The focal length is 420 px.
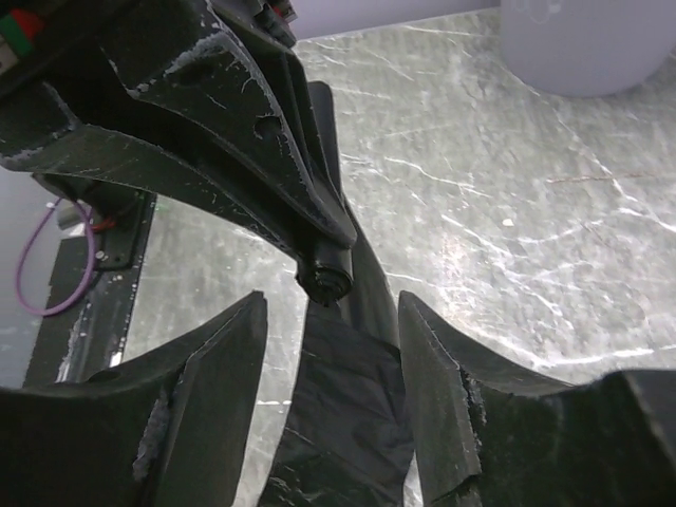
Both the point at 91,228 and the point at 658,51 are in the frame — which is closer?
the point at 658,51

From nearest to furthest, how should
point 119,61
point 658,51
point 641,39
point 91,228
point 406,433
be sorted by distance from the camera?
point 119,61
point 406,433
point 641,39
point 658,51
point 91,228

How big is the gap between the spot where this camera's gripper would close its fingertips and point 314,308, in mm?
299

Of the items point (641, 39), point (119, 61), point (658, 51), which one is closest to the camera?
point (119, 61)

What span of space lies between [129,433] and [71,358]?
51.9 centimetres

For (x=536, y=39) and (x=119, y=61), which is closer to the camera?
(x=119, y=61)

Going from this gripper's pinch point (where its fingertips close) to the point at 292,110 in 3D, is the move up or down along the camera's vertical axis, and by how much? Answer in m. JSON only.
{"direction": "up", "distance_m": 0.068}

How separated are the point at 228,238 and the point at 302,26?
0.361 metres

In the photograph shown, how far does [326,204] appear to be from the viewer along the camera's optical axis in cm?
16.5

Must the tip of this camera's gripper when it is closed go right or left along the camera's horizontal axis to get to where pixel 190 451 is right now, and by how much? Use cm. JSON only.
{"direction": "left", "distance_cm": 2.4}

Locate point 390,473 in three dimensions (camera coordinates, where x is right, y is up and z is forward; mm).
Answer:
(40, -199, 369)

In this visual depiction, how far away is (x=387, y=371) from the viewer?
40.4 centimetres

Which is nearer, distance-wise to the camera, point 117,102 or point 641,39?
point 117,102

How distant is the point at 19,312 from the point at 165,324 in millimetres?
208

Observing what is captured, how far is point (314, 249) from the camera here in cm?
16.4

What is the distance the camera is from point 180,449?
0.074 m

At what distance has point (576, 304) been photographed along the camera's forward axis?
1.293 ft

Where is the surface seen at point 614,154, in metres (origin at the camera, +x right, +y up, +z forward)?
(0.292, 0.105, 0.447)

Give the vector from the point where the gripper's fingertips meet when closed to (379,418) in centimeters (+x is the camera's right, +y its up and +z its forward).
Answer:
(3.7, -13.9, 23.9)

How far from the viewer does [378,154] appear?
507 mm

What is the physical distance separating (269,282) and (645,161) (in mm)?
426

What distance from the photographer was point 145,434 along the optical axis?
61 mm

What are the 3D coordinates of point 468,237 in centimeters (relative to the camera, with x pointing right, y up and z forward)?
(13.1, 1.5, 44.3)

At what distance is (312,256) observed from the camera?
163 mm

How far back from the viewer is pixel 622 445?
0.033m

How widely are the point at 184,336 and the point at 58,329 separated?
0.502 m

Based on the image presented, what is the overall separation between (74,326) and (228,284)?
19.6cm
